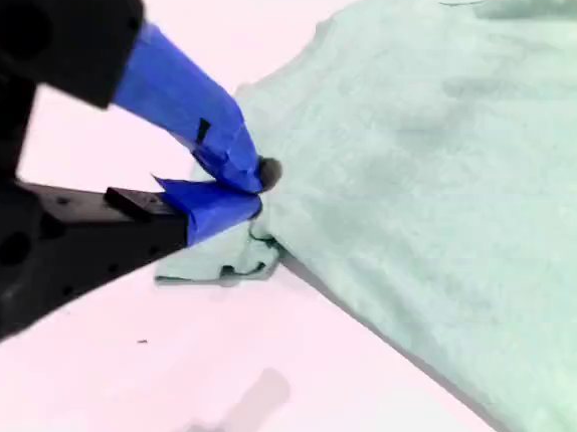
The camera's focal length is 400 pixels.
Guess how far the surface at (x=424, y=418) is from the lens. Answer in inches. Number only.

4.4

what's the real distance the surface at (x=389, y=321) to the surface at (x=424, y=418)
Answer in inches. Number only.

1.2

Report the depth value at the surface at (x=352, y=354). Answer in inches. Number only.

5.2

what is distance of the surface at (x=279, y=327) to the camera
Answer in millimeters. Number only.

149

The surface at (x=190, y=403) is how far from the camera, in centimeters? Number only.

14.7

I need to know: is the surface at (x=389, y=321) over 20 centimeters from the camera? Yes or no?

no

